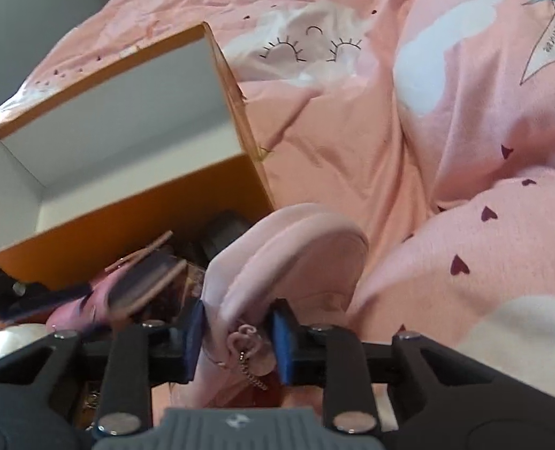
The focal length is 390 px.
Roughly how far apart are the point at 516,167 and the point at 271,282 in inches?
7.99

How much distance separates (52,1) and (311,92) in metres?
1.93

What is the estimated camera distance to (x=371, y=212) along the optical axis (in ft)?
1.05

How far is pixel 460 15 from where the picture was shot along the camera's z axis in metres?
0.28

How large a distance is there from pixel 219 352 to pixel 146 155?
37.8 centimetres

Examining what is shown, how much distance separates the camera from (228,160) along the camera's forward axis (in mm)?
248

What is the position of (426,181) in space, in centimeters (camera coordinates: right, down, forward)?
(12.1, -3.4, 30.8)

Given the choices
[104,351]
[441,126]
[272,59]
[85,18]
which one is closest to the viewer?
[104,351]

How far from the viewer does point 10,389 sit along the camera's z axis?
0.06 metres

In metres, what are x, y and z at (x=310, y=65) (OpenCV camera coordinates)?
(0.045, -0.207, 0.494)

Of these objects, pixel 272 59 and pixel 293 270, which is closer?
pixel 293 270

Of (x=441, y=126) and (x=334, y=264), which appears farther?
(x=441, y=126)

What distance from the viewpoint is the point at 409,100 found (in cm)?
32.5

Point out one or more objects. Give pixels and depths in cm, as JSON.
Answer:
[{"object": "pink duvet", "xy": [485, 93], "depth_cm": 23.3}, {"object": "orange box", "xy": [137, 227], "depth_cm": 27.3}]

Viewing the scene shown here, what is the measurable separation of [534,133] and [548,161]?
0.02 m

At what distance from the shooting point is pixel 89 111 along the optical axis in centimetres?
41.5

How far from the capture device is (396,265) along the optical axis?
8.49 inches

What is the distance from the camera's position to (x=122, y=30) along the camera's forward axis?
73.8 cm
